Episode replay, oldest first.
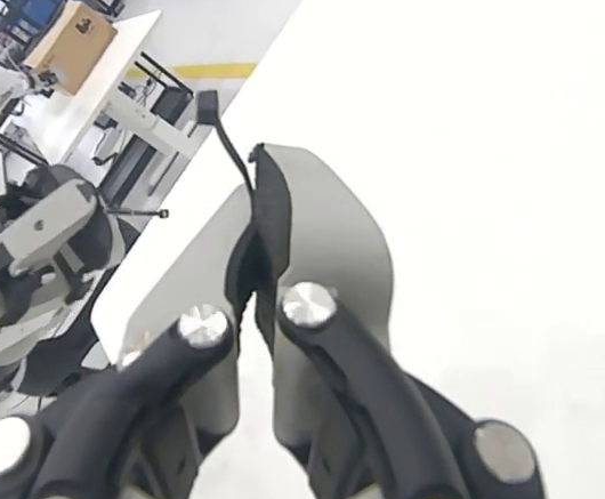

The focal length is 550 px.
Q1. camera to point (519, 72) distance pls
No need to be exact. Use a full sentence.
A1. As far as I can tell, point (519, 72) is 39 centimetres from the camera.

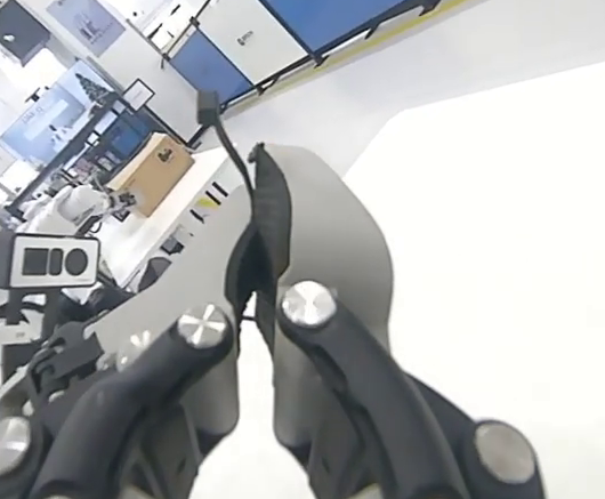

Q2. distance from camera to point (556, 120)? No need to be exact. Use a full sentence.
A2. The image puts point (556, 120) at a depth of 49 centimetres.

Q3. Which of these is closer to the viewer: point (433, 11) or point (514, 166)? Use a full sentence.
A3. Of point (514, 166) and point (433, 11), the one nearer the lens is point (514, 166).

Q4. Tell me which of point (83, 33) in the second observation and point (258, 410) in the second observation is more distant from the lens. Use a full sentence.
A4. For point (83, 33) in the second observation versus point (258, 410) in the second observation, the deeper object is point (83, 33) in the second observation.

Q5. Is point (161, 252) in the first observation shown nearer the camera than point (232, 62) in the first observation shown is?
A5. Yes

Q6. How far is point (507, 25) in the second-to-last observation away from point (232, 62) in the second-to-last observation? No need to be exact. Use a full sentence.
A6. Point (507, 25) in the second-to-last observation and point (232, 62) in the second-to-last observation sit about 225 centimetres from each other.

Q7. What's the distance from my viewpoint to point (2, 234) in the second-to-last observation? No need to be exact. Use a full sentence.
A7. The camera sees point (2, 234) in the second-to-last observation at a depth of 23 centimetres.

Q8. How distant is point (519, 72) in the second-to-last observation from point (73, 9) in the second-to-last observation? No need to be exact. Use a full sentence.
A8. Going straight from point (73, 9) in the second-to-last observation to point (519, 72) in the second-to-last observation covers 177 centimetres.

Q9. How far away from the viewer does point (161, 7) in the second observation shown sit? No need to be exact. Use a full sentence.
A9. The depth of point (161, 7) in the second observation shown is 562 centimetres.

